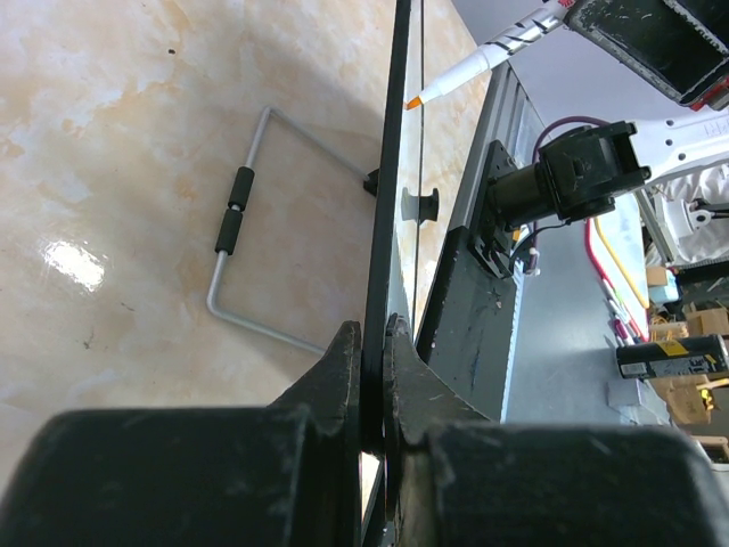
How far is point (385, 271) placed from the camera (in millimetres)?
122

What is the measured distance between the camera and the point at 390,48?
44.6 cm

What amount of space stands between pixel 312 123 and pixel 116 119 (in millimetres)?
143

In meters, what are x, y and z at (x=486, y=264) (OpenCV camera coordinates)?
(0.125, -0.010, 0.477)

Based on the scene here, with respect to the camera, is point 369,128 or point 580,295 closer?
point 369,128

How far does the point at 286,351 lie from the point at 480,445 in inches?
9.58

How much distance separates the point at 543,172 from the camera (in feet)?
1.521

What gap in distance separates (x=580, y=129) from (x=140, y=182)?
1.324 feet

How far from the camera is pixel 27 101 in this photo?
7.78 inches

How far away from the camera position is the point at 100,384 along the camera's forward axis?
194mm

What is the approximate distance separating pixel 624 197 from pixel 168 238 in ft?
3.668

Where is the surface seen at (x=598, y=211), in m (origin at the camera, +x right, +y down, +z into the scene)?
(0.229, -0.063, 0.444)

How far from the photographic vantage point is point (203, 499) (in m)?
0.034

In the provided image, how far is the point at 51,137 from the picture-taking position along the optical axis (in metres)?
0.201

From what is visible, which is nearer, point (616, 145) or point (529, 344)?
point (616, 145)

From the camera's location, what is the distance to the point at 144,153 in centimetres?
23.2

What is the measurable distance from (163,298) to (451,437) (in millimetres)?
216

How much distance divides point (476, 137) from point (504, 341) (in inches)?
10.11

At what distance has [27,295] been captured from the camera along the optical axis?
7.15 inches

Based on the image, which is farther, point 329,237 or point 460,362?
point 460,362

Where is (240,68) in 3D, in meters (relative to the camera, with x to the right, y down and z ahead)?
(-0.086, -0.137, 0.294)

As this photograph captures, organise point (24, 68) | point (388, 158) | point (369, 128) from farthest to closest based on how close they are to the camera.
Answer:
point (369, 128), point (24, 68), point (388, 158)

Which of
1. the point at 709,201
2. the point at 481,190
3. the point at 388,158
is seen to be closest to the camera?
the point at 388,158
